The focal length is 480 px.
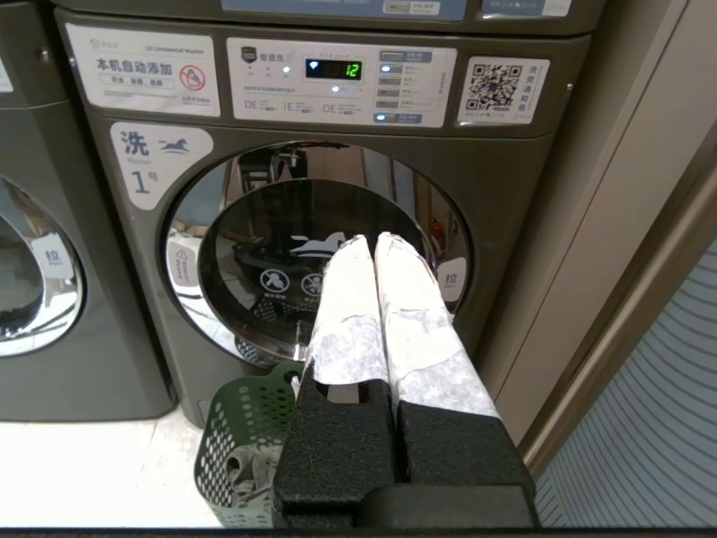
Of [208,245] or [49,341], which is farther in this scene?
[49,341]

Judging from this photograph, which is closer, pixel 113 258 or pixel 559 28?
pixel 559 28

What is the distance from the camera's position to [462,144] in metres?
0.680

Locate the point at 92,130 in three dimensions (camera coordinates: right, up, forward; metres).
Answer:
(-0.382, 0.199, 0.680)

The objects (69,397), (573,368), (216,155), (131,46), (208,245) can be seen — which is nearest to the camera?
(131,46)

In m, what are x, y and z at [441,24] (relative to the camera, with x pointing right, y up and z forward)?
(0.094, 0.280, 0.564)

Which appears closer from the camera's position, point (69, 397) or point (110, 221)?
point (110, 221)

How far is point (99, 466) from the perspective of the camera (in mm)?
1131

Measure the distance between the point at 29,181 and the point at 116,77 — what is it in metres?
0.264

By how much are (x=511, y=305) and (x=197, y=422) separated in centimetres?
79.7

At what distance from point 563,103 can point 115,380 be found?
1050 mm

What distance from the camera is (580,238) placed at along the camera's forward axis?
0.770m

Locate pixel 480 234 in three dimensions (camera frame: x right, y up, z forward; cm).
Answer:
(19.5, 5.6, 80.2)

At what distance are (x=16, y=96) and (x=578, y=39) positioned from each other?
733 mm

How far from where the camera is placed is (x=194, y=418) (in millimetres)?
1188

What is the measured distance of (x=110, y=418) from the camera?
119.6cm

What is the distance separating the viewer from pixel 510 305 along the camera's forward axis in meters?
0.944

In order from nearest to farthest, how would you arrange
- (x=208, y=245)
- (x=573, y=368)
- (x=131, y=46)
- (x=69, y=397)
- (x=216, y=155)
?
(x=131, y=46) → (x=216, y=155) → (x=208, y=245) → (x=573, y=368) → (x=69, y=397)

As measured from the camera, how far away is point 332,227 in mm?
787

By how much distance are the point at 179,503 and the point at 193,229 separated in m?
0.692

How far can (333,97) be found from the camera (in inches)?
24.40

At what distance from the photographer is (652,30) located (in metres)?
0.572

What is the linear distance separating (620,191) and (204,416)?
3.246 feet
